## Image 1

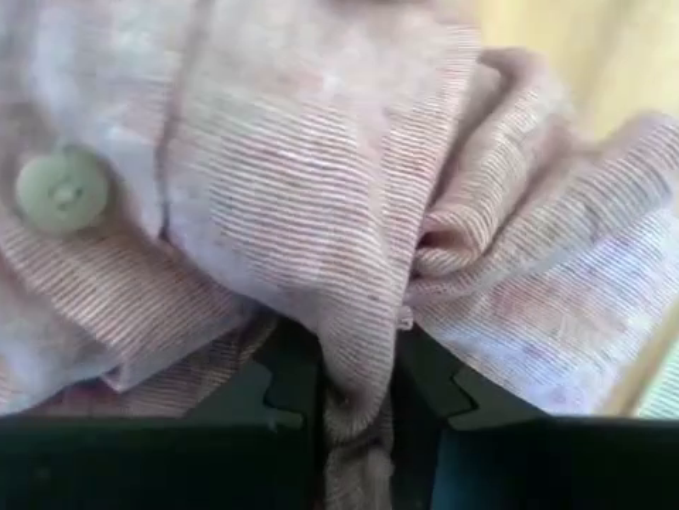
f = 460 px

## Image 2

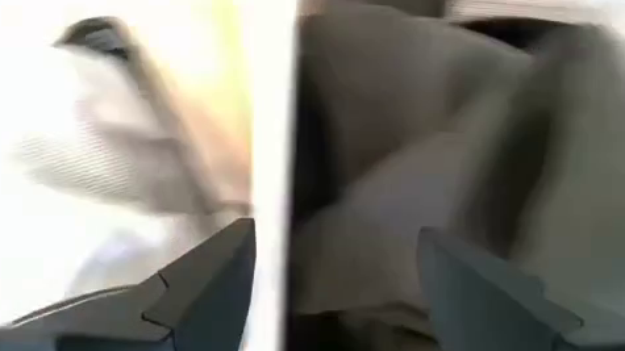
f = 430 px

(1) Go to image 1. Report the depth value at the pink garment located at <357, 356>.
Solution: approx. 8.1 cm
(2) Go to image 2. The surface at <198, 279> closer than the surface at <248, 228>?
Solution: yes
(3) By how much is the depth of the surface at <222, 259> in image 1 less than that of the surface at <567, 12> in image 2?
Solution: 36.5 cm
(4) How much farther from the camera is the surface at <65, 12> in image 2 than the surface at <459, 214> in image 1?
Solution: 30.3 cm
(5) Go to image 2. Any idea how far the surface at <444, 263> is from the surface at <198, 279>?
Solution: approx. 5.1 cm
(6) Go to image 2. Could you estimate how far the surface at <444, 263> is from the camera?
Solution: approx. 9.1 cm
